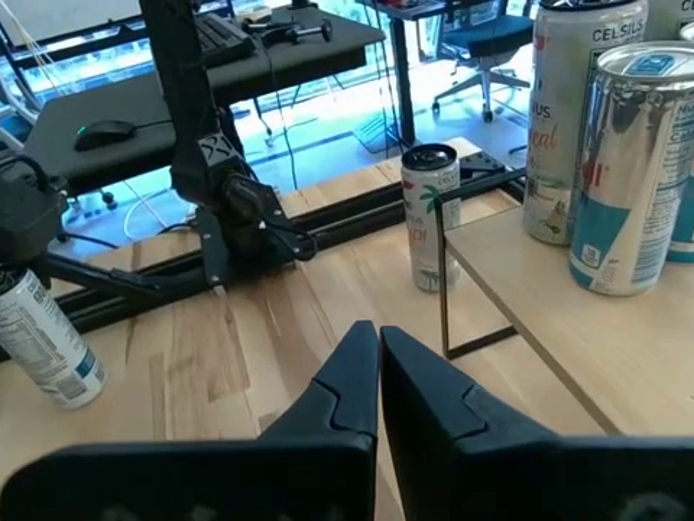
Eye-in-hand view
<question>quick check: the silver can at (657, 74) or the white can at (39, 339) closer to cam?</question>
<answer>silver can</answer>
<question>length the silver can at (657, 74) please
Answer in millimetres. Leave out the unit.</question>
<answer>140</answer>
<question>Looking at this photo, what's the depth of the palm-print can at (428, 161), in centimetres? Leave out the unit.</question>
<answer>45.4</answer>
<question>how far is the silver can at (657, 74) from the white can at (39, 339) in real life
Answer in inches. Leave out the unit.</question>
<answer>19.8</answer>
